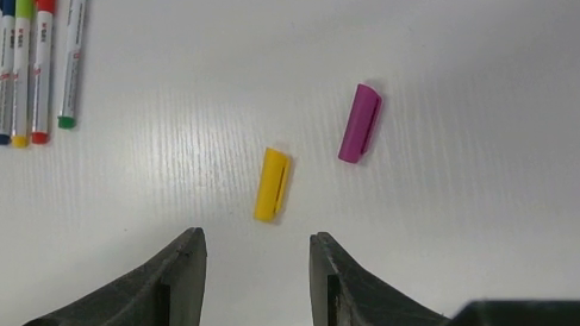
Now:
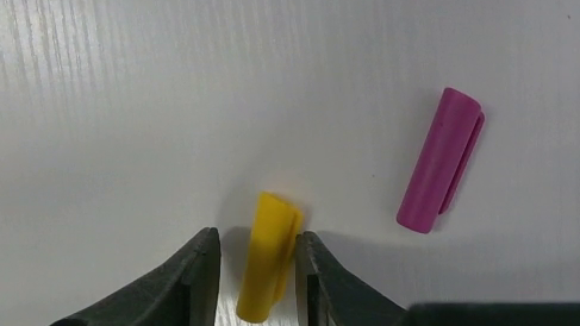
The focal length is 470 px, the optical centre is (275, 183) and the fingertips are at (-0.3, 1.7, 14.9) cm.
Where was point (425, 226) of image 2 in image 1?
[355, 159]
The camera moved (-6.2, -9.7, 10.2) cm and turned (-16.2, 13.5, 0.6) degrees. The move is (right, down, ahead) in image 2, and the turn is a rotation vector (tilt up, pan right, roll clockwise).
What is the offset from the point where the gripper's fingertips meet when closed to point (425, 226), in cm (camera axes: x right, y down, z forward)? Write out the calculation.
In image 1: (355, 159)
Lens distortion: small
With the camera's turn undone = (355, 159) rotated by (16.2, -13.5, -0.6) degrees = (243, 20)
Parallax in y = 20 - 226 = -206 px
Pixels from centre = 20 - 183 = -163 px
Depth = (focal length * move down - pixels from centre * move ahead) / parallax = (470 * (-9.7) - (-163) * 10.2) / (-206) = (-4559 - (-1662.6)) / (-206) = -2896.4 / (-206) = 14.1 cm
Right of the camera = (x - centre x) * depth / focal length = (425 - 275) * 14.1 / 470 = 4.5 cm
Down from the camera = (y - centre y) * depth / focal length = (226 - 183) * 14.1 / 470 = 1.3 cm
From the fingertips = (right, down, depth) - fingertips = (4.5, 1.3, 14.1) - (-0.3, 1.7, 14.9) = (4.8, -0.4, -0.8) cm
Between the fingers? maybe
